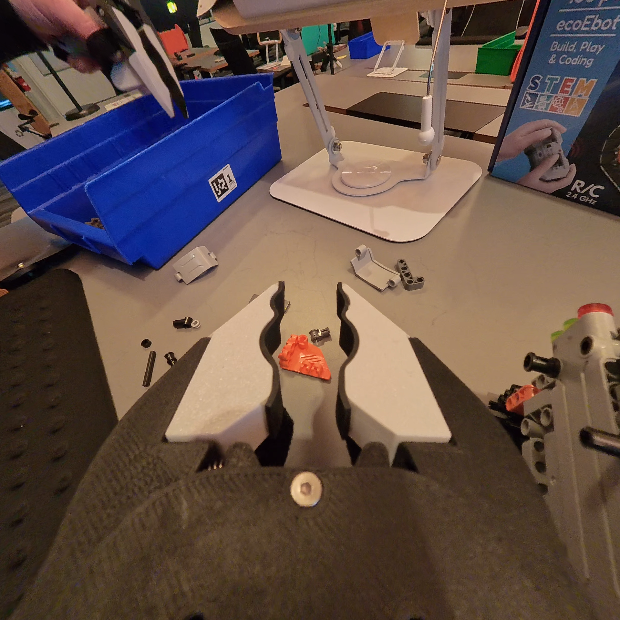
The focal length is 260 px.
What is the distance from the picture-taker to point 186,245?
0.318m

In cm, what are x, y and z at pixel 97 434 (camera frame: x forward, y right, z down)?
(17.6, -14.4, 8.4)

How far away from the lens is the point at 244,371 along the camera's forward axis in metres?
0.079

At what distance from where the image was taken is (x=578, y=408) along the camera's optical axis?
3.05 inches

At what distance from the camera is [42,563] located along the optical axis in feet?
0.433

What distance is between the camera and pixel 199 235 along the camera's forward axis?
0.327 m

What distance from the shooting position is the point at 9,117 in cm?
358.6

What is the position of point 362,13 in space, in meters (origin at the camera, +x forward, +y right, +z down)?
(0.186, 0.037, -0.212)

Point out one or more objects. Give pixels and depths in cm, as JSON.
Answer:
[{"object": "small dark grey connector", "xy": [320, 334], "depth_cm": 20.1}, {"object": "curved grey panel", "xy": [374, 270], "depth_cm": 23.7}, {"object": "dark grey holed beam", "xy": [409, 278], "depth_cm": 21.8}, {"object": "white stand", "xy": [376, 188], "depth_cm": 30.5}, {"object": "grey block assembly", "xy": [577, 386], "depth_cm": 8.0}, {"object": "printed blue box", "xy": [567, 100], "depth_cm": 21.0}]

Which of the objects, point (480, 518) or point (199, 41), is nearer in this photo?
point (480, 518)

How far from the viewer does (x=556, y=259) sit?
21.1cm

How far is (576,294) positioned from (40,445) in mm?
385

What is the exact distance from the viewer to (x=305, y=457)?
6.24 inches

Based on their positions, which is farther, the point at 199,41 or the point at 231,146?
the point at 199,41

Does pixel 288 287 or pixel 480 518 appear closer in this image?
pixel 480 518

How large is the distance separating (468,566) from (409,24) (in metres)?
2.271

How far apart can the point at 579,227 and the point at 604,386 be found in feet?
0.783

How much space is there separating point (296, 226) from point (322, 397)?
0.201 metres
